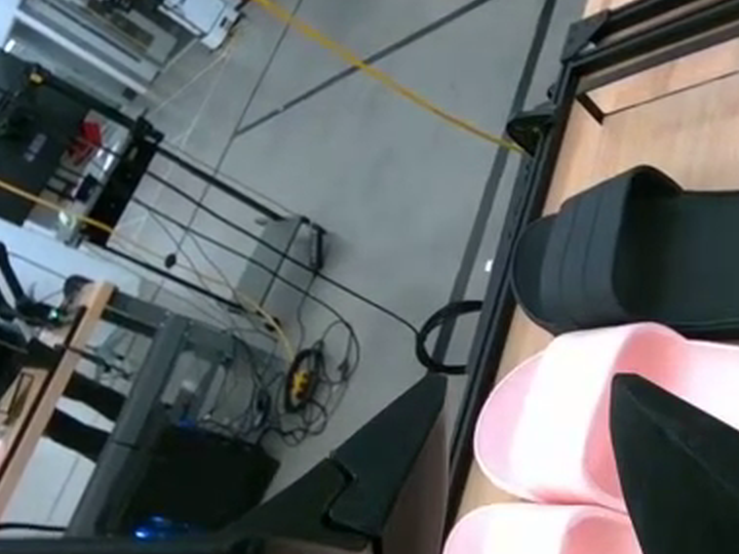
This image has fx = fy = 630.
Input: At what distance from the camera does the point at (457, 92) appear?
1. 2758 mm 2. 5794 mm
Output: 1
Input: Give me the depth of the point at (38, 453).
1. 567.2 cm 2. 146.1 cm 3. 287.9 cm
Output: 3
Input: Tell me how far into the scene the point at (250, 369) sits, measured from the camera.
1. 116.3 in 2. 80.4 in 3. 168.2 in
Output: 1
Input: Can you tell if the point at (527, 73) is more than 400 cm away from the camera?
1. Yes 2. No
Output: 2
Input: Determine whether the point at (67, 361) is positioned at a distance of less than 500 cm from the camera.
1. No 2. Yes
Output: 2
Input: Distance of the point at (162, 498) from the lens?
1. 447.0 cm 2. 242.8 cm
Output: 2
